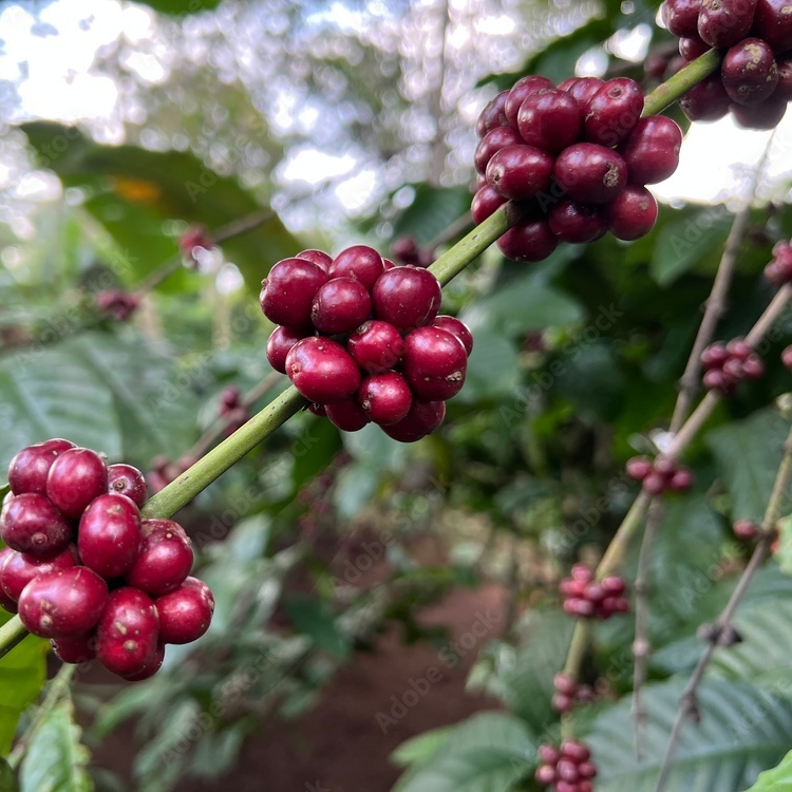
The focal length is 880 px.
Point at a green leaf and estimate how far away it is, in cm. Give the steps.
Position in the image: (158, 201)
Edge pixels: (21, 129), (294, 253)
Apparent size = √((294 - 21)² + (253 - 129)²) = 300 px
Actual size ≈ 15.0 cm
Distance = focal length × actual size / apparent size = 880 × 15.0 / 300 = 44.0 cm
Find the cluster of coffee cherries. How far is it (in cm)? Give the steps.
Position in the image: (94, 562)
Edge pixels: (14, 458), (164, 657)
Apparent size = √((164 - 14)² + (657 - 458)²) = 249 px
Actual size ≈ 3.9 cm
Distance = focal length × actual size / apparent size = 880 × 3.9 / 249 = 13.8 cm
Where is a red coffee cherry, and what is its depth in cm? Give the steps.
Position in the image: (127, 632)
Edge pixels: (121, 676), (133, 588)
Apparent size = √((133 - 121)² + (676 - 588)²) = 89 px
Actual size ≈ 1.4 cm
Distance = focal length × actual size / apparent size = 880 × 1.4 / 89 = 13.8 cm
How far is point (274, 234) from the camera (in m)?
0.427
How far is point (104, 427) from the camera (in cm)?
28.1
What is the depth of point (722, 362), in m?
0.259
